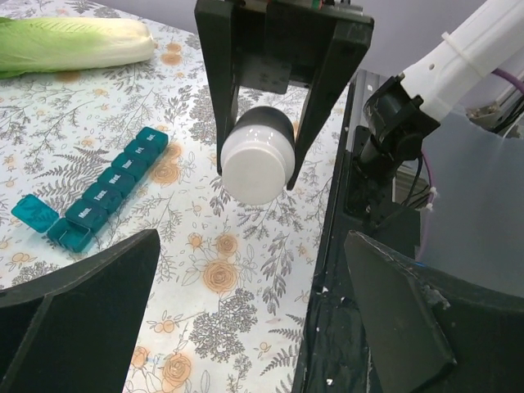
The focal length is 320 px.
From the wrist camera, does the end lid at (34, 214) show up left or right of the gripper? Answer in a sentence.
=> With respect to the fingers, the end lid at (34, 214) is located on the left.
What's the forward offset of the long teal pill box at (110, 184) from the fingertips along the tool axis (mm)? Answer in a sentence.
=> Only counting the approach direction, the long teal pill box at (110, 184) is forward of the fingertip plane by 184 mm.
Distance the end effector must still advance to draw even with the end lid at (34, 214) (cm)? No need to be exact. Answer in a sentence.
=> The approach depth from the fingertips to the end lid at (34, 214) is about 12 cm.
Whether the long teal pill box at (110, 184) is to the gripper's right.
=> no
